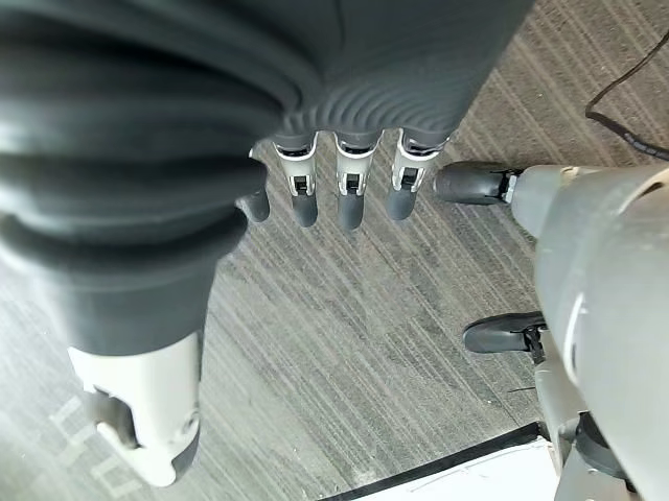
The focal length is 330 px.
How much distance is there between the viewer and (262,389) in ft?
2.838

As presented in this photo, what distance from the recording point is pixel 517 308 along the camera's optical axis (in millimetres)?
591

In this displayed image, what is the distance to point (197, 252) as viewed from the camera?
0.064m

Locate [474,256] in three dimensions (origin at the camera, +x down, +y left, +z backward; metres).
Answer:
(-0.023, -0.278, -0.591)

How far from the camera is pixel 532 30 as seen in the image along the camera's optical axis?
0.486 metres

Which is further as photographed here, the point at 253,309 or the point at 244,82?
the point at 253,309

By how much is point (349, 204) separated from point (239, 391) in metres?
0.843

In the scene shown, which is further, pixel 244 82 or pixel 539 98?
pixel 539 98

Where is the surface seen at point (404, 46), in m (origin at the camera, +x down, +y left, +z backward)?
(-0.045, -0.017, -0.066)

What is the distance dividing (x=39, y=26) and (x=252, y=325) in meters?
0.794

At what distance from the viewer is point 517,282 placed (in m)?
0.579

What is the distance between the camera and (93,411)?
0.231 feet

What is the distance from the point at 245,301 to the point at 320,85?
75.0 cm

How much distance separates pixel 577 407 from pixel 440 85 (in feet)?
1.250

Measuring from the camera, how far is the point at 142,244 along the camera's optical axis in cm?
5.6

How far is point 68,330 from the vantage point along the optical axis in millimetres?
61

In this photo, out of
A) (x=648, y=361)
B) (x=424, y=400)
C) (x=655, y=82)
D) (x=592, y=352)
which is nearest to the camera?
(x=648, y=361)

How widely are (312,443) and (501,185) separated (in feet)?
2.448

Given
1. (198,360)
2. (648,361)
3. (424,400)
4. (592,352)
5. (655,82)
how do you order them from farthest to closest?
(424,400)
(655,82)
(592,352)
(648,361)
(198,360)

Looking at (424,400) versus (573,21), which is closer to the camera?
(573,21)

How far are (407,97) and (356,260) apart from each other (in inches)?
22.91

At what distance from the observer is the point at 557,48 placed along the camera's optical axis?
48.7cm

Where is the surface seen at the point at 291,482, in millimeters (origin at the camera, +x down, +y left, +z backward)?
(610, 80, -942)
